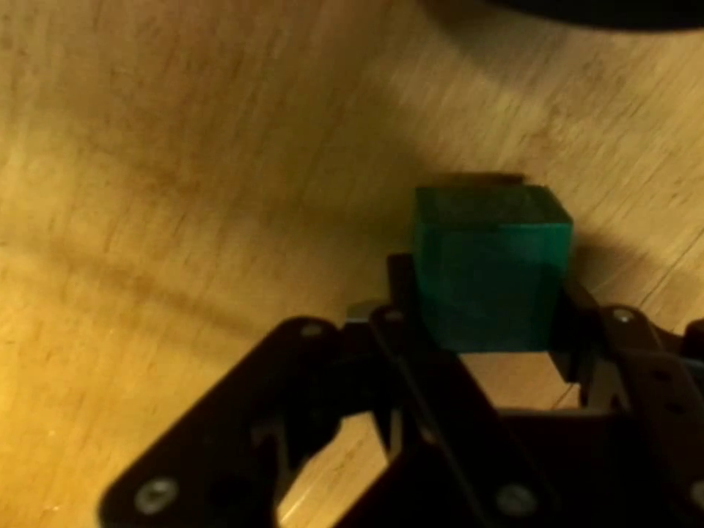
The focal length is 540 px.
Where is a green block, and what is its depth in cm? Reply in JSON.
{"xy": [492, 243], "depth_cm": 13.2}
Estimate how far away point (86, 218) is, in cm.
14.3
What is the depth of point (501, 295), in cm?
13.9
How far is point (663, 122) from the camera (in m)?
0.15
